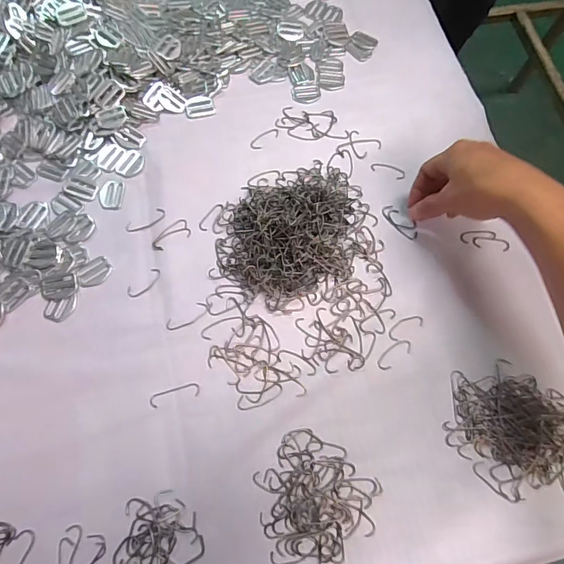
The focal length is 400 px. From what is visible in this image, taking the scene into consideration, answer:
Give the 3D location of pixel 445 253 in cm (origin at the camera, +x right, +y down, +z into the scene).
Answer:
(16.2, -2.9, 39.8)

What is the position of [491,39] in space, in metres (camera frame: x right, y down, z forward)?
(0.804, -0.928, 1.543)

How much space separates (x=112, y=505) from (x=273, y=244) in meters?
0.25

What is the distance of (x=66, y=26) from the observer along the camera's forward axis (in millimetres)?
443

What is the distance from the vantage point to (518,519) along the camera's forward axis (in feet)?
1.05

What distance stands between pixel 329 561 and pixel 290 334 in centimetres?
17.7

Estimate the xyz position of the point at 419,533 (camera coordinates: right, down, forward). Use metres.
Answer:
(0.107, 0.195, 0.313)

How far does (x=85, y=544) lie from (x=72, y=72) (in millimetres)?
445

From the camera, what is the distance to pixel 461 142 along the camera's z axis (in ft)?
1.09

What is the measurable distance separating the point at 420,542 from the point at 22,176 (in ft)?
1.61

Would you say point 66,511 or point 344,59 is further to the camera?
point 344,59

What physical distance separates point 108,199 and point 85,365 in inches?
6.56

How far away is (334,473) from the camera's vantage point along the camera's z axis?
0.33 m

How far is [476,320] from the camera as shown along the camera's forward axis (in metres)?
0.38

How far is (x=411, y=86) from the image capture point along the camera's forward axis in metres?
0.47

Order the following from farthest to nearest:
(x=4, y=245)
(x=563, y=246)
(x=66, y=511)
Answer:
(x=4, y=245), (x=66, y=511), (x=563, y=246)

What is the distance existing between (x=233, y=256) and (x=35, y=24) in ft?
1.15

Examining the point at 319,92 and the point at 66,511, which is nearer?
the point at 66,511

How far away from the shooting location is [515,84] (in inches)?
60.63

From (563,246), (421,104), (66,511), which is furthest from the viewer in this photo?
(421,104)

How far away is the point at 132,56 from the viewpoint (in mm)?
437

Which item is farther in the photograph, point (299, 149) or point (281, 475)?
point (299, 149)

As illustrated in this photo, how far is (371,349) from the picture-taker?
0.36 metres
